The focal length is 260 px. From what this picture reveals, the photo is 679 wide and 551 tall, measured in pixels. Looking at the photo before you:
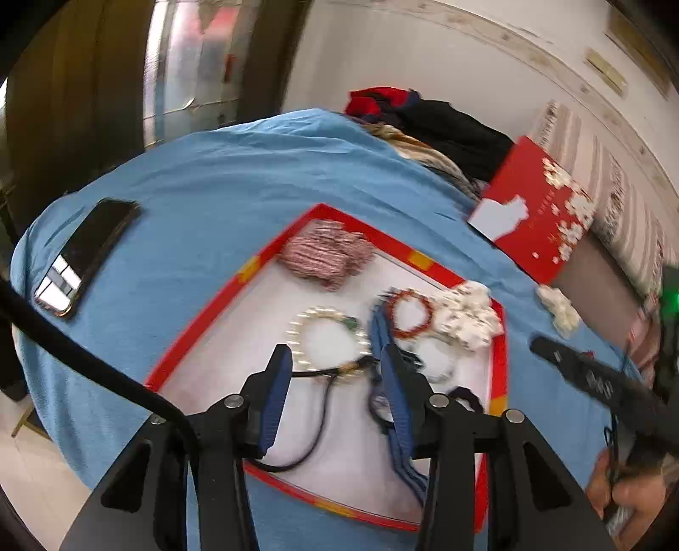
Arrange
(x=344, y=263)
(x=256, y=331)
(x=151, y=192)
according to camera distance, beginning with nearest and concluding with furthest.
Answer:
(x=256, y=331) → (x=344, y=263) → (x=151, y=192)

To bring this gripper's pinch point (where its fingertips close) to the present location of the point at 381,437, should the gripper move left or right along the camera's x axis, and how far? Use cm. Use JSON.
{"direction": "right", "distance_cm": 3.3}

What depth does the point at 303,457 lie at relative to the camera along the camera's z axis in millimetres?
145

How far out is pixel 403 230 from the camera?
36.8 cm

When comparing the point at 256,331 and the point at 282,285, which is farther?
the point at 282,285

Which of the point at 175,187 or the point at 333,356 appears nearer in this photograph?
the point at 333,356

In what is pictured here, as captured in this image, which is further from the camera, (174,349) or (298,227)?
(298,227)

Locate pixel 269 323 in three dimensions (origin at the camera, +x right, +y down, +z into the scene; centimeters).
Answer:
(-5.6, 3.2, 20.7)

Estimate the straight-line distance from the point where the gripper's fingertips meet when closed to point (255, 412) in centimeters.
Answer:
6.4

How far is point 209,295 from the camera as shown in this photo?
8.18 inches

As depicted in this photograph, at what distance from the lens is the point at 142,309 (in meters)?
0.177

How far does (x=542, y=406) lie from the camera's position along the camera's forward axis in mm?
240

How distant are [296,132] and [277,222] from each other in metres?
0.310

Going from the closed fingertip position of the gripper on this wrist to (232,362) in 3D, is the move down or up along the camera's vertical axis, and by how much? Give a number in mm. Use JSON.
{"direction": "down", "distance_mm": 23}

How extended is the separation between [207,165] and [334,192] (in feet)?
0.658

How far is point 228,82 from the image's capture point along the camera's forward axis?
2.056 ft

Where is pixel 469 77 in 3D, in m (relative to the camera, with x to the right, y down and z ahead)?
(0.425, -0.668, 0.564)

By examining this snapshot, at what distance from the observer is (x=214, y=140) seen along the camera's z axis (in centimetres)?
38.2

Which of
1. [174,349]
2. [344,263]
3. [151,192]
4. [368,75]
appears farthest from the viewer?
[368,75]

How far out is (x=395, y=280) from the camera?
0.940 ft

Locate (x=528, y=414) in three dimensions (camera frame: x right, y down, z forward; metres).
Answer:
(0.235, 0.161, 0.227)

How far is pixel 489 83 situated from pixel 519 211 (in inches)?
20.74

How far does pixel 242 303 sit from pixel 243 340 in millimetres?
35

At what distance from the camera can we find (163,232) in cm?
23.1

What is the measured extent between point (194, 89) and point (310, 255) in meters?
0.785

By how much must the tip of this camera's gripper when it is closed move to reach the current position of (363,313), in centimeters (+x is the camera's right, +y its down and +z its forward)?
(2.5, -0.7, 11.3)

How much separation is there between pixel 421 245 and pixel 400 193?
142mm
